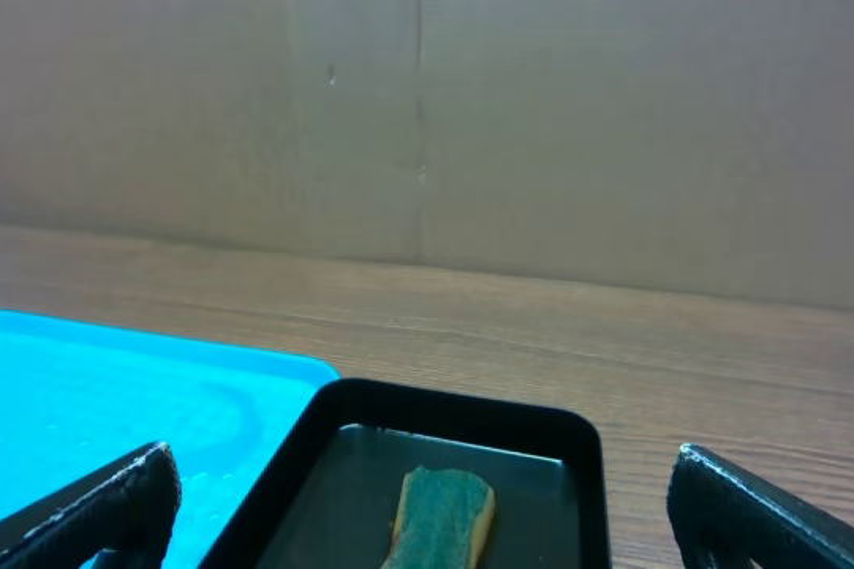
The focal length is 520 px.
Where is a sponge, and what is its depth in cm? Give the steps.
Pixel: (442, 514)
Edge pixels: (396, 512), (485, 535)
Apparent size = √((485 − 396)² + (535 − 512)²) = 92 px
True size ≈ 4.9 cm
Depth = focal length × true size ÷ apparent size = 520 × 4.9 ÷ 92 = 27.7 cm
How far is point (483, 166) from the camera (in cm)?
58.8
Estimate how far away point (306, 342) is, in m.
0.486
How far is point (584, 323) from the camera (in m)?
0.524
